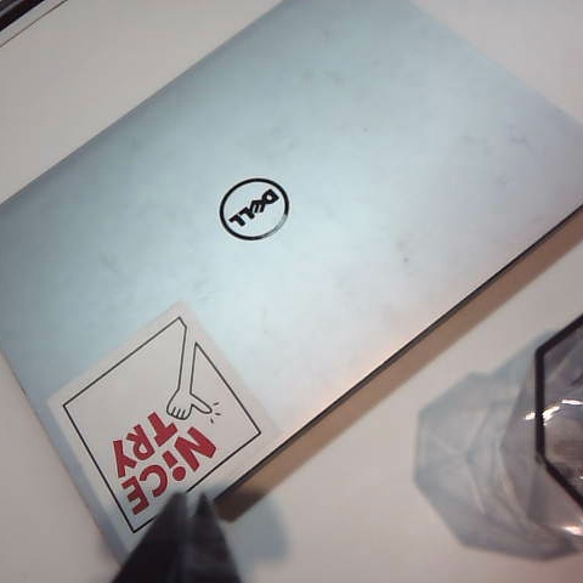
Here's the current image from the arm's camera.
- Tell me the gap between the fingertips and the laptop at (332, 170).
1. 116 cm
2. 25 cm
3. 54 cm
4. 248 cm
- 2
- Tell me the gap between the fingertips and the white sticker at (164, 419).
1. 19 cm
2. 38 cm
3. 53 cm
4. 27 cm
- 1
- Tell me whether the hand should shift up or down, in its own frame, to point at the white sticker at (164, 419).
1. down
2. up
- 1
